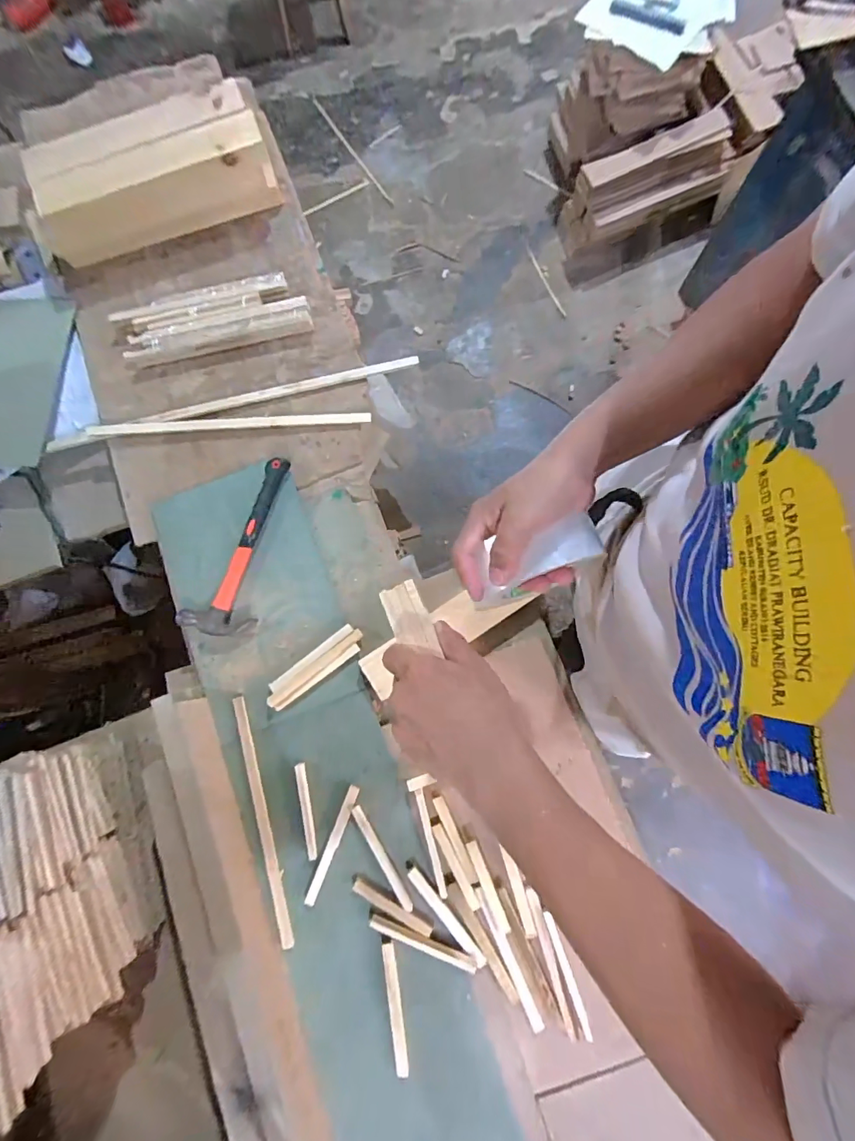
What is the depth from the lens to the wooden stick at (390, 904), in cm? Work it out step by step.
Edge pixels: (353, 880), (430, 935)
Actual size across the line of sight ≈ 11.9 cm
Size in pixels = √((430 − 353)² + (935 − 880)²) = 95 px
Focal length ≈ 450 px
Depth = focal length × actual size / size in pixels = 450 × 11.9 / 95 = 56.4 cm
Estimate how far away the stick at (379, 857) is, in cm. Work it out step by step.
Edge pixels: (354, 806), (411, 911)
Actual size across the line of sight ≈ 15.1 cm
Size in pixels = √((411 − 354)² + (911 − 806)²) = 119 px
Depth = focal length × actual size / size in pixels = 450 × 15.1 / 119 = 57.1 cm
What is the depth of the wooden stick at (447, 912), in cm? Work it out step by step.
Edge pixels: (408, 868), (484, 965)
Actual size across the line of sight ≈ 15.1 cm
Size in pixels = √((484 − 408)² + (965 − 868)²) = 123 px
Depth = focal length × actual size / size in pixels = 450 × 15.1 / 123 = 55.2 cm
